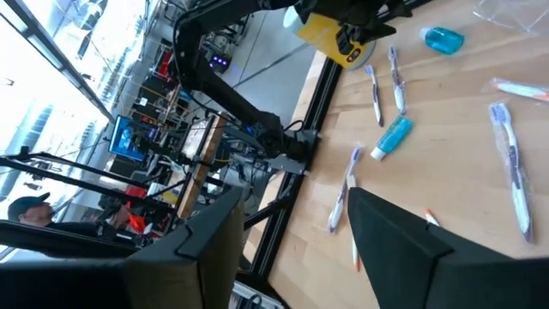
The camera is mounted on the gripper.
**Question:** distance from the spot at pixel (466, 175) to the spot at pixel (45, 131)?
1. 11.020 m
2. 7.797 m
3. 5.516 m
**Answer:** 3

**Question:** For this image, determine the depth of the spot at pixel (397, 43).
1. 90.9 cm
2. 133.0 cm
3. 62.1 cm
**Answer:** 3

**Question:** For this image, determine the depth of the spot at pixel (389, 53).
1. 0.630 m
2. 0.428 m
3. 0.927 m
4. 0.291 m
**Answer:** 1

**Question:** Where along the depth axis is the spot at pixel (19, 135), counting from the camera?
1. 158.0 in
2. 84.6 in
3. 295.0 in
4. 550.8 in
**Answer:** 1

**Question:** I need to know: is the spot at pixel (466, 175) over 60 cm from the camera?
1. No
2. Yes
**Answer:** 1

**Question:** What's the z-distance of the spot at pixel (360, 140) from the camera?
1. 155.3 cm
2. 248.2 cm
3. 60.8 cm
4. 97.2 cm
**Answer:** 3

